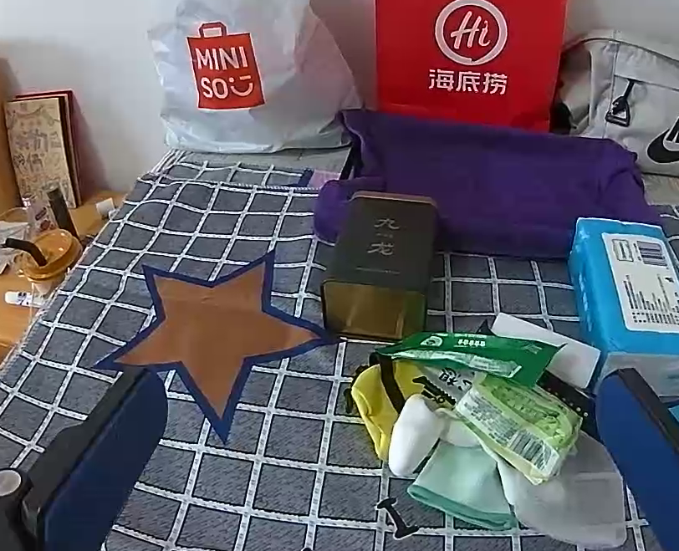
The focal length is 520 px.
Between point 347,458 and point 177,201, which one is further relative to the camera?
point 177,201

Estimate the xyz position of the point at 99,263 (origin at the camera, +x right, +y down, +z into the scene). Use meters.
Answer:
(-0.239, -0.007, 0.472)

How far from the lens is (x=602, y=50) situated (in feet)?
1.756

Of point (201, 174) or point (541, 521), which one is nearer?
point (541, 521)

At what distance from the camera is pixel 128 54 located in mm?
738

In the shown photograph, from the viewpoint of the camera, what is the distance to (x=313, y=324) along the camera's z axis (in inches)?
16.71

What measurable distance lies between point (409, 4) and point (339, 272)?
0.349 m

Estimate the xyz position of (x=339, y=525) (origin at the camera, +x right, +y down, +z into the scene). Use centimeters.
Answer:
(-0.3, 15.8, 29.8)

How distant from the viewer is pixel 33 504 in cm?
6.6

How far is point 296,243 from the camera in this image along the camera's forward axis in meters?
0.497

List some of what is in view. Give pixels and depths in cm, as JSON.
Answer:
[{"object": "dark tin", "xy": [378, 262], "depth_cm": 38.8}, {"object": "red paper bag", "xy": [469, 28], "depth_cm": 53.3}, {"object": "white plastic bag", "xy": [231, 28], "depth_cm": 49.1}]

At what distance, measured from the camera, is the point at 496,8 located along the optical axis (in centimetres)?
51.0

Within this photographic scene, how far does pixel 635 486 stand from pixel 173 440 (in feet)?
1.054

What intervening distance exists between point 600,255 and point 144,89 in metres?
0.731

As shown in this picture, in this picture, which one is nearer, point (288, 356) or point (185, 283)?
point (288, 356)

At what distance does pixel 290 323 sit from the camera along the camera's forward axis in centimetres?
42.5

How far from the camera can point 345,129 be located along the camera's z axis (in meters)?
0.618

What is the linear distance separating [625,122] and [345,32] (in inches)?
15.97
